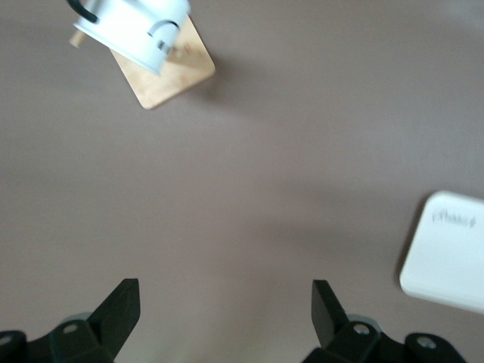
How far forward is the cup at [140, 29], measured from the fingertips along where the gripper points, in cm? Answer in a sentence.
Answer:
Only counting the approach direction, the cup at [140, 29] is forward of the fingertip plane by 14.4 cm.
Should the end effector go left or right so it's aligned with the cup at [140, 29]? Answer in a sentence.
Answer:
Measured against the claw, the cup at [140, 29] lies left.
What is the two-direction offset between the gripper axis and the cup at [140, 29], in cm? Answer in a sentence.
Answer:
To center the cup at [140, 29] on the tool axis, the gripper moves 9.4 cm to the left and 20.5 cm up.
